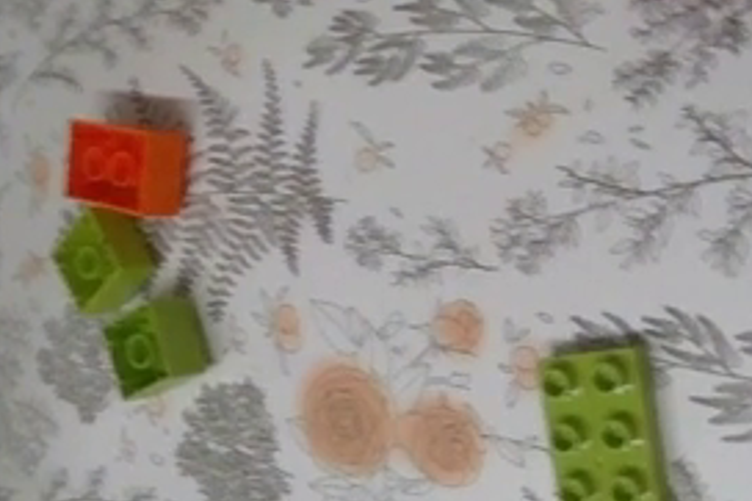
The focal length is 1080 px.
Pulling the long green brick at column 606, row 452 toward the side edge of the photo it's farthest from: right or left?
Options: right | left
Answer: left
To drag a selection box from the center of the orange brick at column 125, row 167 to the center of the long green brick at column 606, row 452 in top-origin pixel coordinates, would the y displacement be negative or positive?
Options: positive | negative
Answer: positive
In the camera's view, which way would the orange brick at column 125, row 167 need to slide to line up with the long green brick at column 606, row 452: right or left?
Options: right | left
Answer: right
